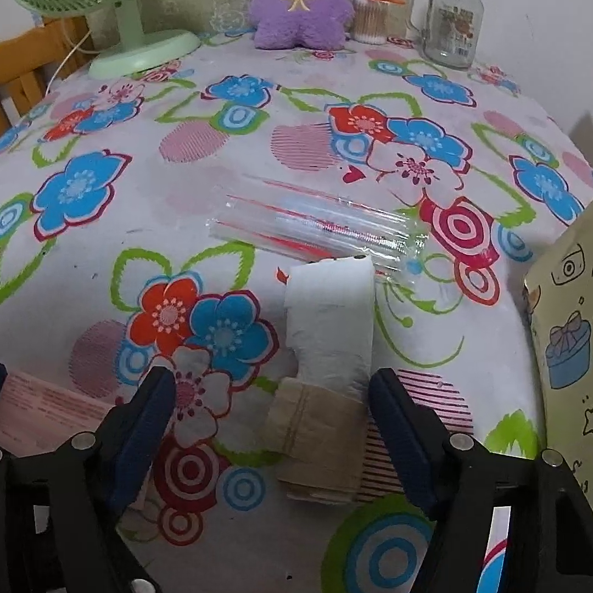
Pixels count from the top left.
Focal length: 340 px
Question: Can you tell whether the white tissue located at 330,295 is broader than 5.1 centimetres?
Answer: no

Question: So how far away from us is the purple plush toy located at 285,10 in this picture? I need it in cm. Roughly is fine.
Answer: It's 31 centimetres away.

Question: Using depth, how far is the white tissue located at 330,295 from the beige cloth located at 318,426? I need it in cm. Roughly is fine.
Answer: 5 centimetres or so.

